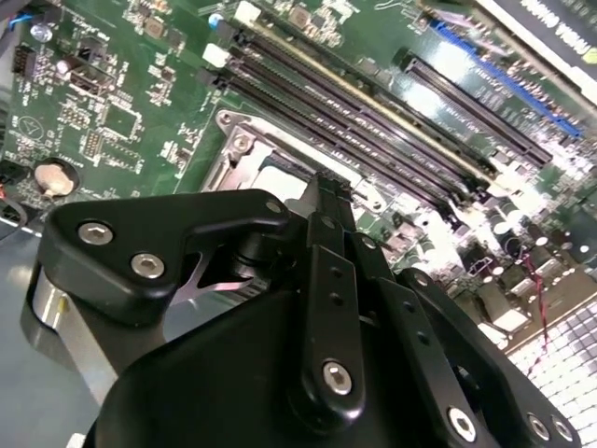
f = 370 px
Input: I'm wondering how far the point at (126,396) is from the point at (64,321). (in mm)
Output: ~30 millimeters
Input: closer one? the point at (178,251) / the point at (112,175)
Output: the point at (178,251)
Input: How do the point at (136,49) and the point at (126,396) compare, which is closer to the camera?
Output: the point at (126,396)
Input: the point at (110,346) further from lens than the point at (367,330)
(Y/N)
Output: N
